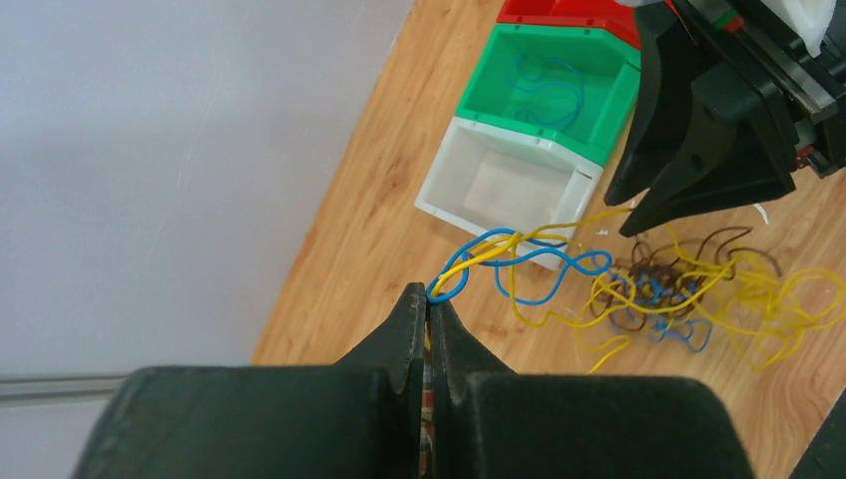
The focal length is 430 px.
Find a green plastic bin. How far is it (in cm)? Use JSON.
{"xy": [551, 90], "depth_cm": 53.8}
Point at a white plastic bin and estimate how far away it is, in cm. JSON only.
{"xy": [509, 180], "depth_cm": 55.0}
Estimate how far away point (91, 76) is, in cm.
49.4
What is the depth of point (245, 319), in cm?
77.2
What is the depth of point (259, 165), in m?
0.675
